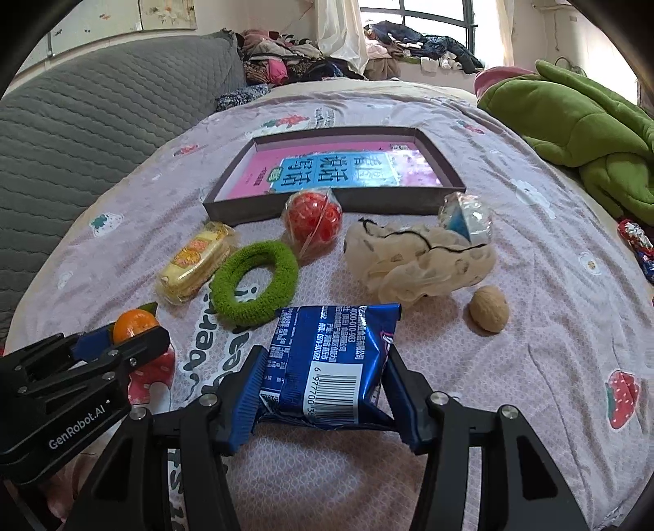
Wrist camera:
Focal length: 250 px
farther target (the cream scrunchie located at x=421, y=261, the blue packet located at x=331, y=363)	cream scrunchie
depth at the walnut located at x=488, y=313 (metres)	0.145
distance from the blue packet located at x=331, y=363 to the walnut located at x=488, y=313 (metres)	0.119
distance from camera to the point at x=177, y=233 (metres)	0.265
which nearer the point at x=389, y=88 vs the point at x=268, y=480	point at x=268, y=480
